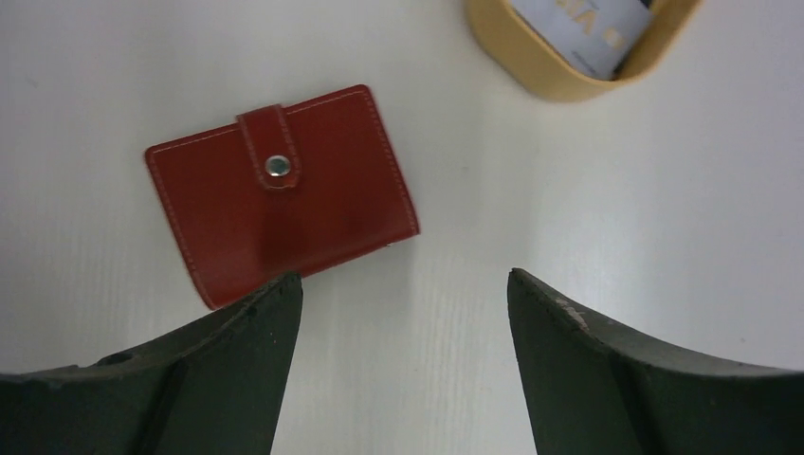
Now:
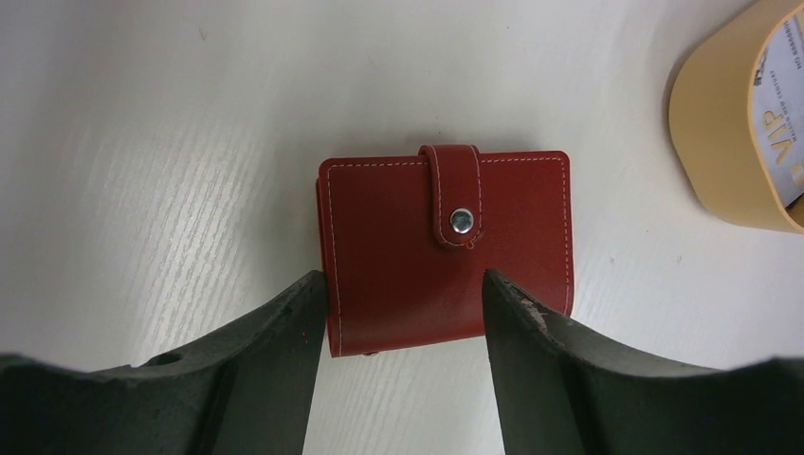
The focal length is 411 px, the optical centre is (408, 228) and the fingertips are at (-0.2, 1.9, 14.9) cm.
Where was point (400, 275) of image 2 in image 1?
[240, 224]
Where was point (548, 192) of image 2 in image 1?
[358, 122]
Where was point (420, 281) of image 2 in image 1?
[260, 225]
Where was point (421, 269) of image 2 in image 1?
[257, 215]
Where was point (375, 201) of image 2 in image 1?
[200, 170]
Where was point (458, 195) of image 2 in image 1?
[269, 146]
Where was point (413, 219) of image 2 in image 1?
[240, 176]
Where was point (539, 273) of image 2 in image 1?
[369, 193]
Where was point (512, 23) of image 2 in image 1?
out of view
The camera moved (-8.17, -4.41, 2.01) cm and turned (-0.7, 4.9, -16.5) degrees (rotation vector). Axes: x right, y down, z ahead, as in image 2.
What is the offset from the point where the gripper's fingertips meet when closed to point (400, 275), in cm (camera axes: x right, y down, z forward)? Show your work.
In image 1: (240, 224)
Lens distortion: small
With the camera's turn undone = (240, 224) rotated by (0.7, -4.9, 16.5) degrees = (207, 164)
Shift in x = 207 − 400 = -193 px
Pixels from centre = 207 − 408 = -201 px
Depth = (focal length × move right − pixels from centre × move ahead) ÷ shift = (411 × (-8.17) − (-201) × 2.01) ÷ (-193) = (-3357.87 − (-404.01)) ÷ (-193) = -2953.86 ÷ (-193) = 15.3 cm
Right of the camera = (x − centre x) × depth ÷ focal length = (400 − 408) × 15.3 ÷ 411 = -0.3 cm
Down from the camera = (y − centre y) × depth ÷ focal length = (275 − 228) × 15.3 ÷ 411 = 1.7 cm
From the fingertips = (right, down, depth) − fingertips = (-0.3, 1.7, 15.3) − (-0.2, 1.9, 14.9) = (-0.1, -0.2, 0.4) cm
Would the fingertips close on that exact spot? yes
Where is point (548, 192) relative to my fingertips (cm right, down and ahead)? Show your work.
In image 1: (358, 122)
Lens distortion: small
With the camera's turn undone = (358, 122) rotated by (0.7, -4.9, 16.5) degrees = (356, 100)
Shift in x = 356 − 548 = -192 px
Pixels from centre = 356 − 408 = -52 px
Depth = (focal length × move right − pixels from centre × move ahead) ÷ shift = (411 × (-8.17) − (-52) × 2.01) ÷ (-192) = (-3357.87 − (-104.52)) ÷ (-192) = -3253.35 ÷ (-192) = 16.9 cm
Right of the camera = (x − centre x) × depth ÷ focal length = (548 − 408) × 16.9 ÷ 411 = 5.8 cm
Down from the camera = (y − centre y) × depth ÷ focal length = (192 − 228) × 16.9 ÷ 411 = -1.5 cm
From the fingertips = (right, down, depth) − fingertips = (5.8, -1.5, 16.9) − (-0.2, 1.9, 14.9) = (6.0, -3.4, 2.0) cm
Would the fingertips close on that exact spot? no
